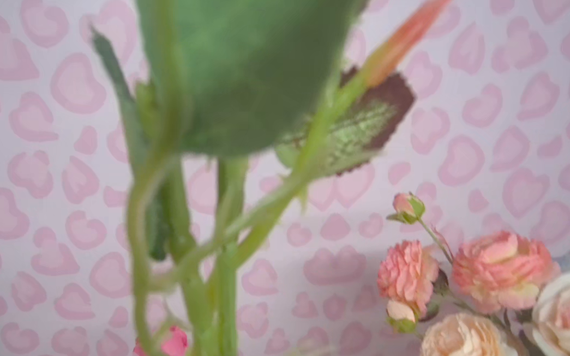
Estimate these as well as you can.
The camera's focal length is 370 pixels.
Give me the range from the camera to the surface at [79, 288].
20.0 in.
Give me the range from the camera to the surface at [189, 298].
3.0 in.
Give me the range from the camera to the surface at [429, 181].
24.5 in.
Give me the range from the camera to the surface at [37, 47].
17.6 in.
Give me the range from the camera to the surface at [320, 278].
23.9 in.
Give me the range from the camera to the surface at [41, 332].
19.8 in.
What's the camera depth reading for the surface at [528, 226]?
26.5 in.
